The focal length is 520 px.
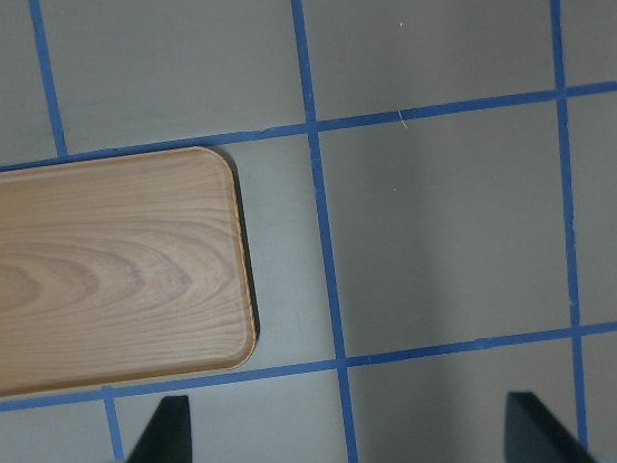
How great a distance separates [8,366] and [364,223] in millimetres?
389

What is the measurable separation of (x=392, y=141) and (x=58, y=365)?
405mm

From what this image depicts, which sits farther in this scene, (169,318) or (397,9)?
(169,318)

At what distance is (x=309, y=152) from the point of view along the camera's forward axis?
0.50m

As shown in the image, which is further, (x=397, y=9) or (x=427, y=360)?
(x=427, y=360)

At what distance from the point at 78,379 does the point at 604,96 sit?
59.4cm

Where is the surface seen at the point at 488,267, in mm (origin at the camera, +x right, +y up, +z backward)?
(180, -36, -523)

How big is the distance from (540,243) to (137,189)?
40.3 cm

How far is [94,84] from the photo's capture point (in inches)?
19.27

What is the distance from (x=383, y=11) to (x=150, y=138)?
0.25m

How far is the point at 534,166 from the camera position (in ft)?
1.67

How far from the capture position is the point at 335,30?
0.49 meters

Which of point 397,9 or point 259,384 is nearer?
point 397,9

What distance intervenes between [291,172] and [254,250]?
0.282 feet

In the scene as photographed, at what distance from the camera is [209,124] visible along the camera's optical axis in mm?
497

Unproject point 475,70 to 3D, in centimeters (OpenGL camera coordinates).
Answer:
(16.0, 15.4, -49.4)

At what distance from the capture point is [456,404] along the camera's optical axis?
21.40 inches

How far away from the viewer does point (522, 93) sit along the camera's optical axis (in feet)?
1.64

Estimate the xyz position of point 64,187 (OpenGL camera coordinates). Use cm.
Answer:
(-23.8, 4.2, -50.2)

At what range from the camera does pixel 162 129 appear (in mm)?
497

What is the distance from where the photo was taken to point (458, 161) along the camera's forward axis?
50.7cm
